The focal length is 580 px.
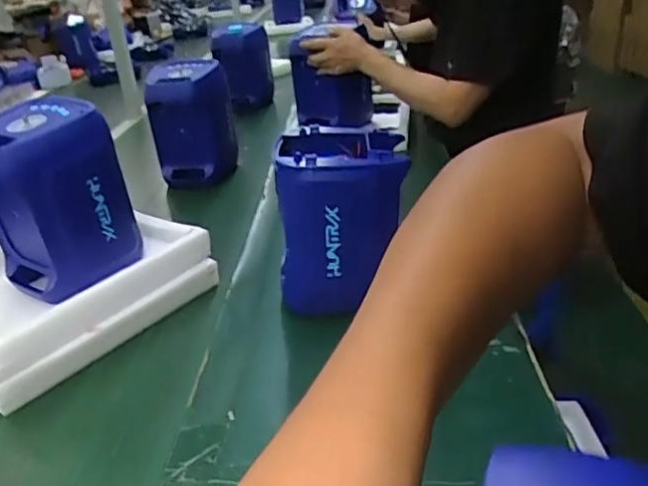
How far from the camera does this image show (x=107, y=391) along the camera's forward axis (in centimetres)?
78.4

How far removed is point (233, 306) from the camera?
33.64 inches

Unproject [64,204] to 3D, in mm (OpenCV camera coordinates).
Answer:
(-352, -52, 768)

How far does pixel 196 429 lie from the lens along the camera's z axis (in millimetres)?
631

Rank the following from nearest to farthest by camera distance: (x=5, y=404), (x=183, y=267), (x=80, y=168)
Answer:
(x=5, y=404) < (x=80, y=168) < (x=183, y=267)

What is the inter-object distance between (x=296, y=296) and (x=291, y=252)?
67 mm

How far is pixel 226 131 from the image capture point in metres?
1.357

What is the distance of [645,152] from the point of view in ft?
0.983

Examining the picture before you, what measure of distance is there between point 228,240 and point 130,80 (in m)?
1.223

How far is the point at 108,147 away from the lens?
0.790 metres

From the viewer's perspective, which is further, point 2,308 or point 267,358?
point 2,308

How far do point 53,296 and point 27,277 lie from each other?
5.7 centimetres

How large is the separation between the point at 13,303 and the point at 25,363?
6.24 inches

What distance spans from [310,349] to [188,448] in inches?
7.73

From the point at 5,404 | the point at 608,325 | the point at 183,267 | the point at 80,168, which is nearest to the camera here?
the point at 608,325

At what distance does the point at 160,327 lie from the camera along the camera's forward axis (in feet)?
2.818

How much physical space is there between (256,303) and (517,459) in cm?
71.5

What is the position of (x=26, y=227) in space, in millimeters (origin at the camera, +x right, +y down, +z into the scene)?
(-415, -22, 787)

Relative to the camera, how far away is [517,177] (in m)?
0.327

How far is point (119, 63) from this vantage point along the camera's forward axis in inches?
82.21

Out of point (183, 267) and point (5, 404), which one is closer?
point (5, 404)

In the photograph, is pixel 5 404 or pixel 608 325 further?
pixel 5 404

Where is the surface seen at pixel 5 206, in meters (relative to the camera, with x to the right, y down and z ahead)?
(-0.445, -0.051, 0.786)
